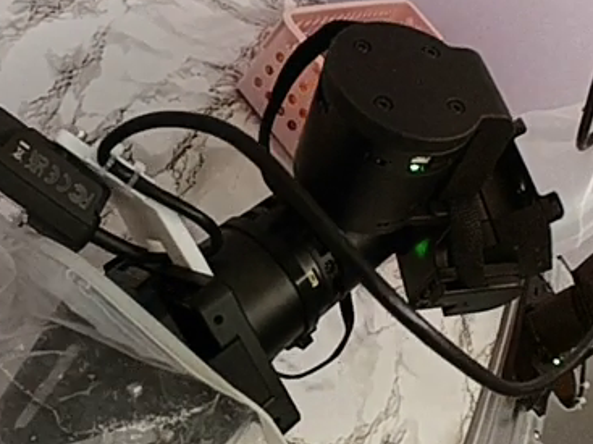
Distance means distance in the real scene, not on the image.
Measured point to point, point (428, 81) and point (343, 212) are 5.5 cm apart.
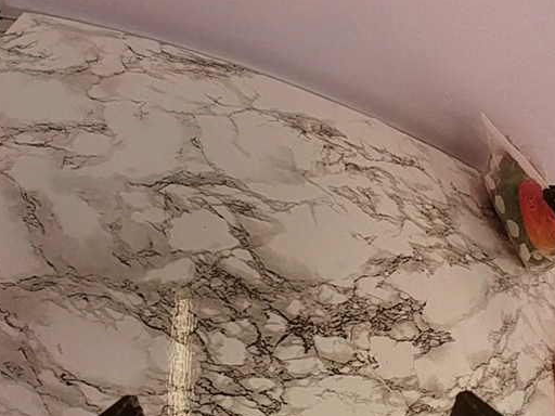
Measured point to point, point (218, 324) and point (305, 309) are 7.7 cm apart.
